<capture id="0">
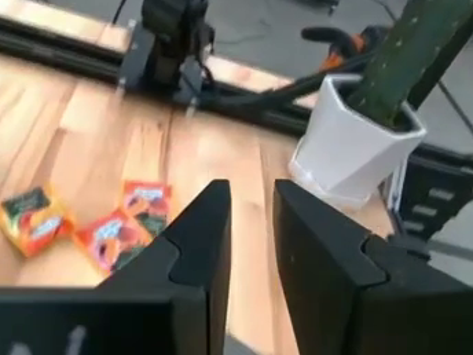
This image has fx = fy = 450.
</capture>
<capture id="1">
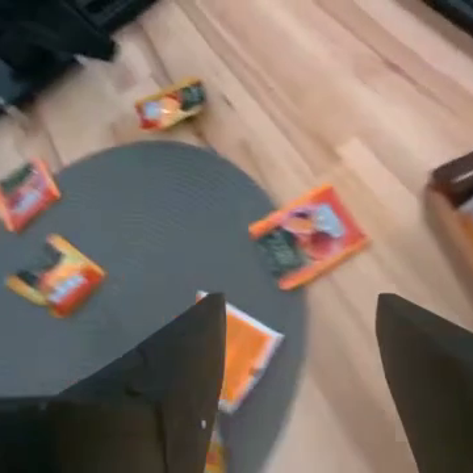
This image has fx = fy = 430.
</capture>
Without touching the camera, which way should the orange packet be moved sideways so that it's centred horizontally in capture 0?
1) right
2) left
1
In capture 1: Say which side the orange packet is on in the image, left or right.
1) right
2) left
1
